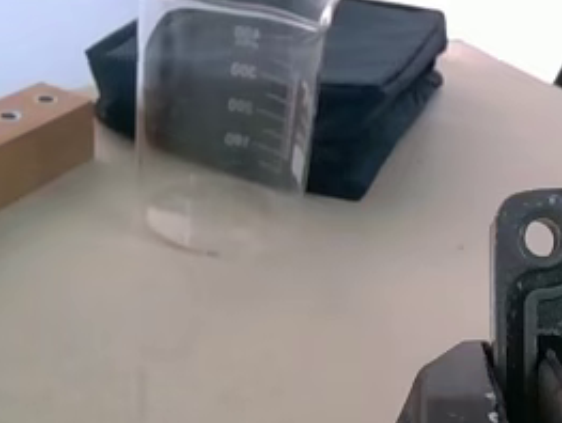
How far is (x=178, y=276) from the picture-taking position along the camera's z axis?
16.34 inches

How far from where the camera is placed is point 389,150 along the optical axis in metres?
0.553

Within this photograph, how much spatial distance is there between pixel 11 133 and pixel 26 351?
14.2cm

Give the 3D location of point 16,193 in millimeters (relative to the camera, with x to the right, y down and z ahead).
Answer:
(-132, -8, 459)

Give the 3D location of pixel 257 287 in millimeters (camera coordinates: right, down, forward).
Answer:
(-10, 37, 411)

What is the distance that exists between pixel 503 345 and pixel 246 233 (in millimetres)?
351

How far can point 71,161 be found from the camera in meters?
0.494

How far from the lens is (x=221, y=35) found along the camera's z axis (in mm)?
392

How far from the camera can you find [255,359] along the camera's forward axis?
36.1cm

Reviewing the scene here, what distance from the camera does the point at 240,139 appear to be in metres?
0.415

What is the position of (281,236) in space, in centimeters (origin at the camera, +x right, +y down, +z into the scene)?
(0.1, 1.3, 45.6)

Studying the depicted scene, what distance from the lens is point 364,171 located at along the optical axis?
49.8cm

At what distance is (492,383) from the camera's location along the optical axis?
0.077 meters

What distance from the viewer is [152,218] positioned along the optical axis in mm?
440

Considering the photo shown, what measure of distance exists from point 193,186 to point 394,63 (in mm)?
165
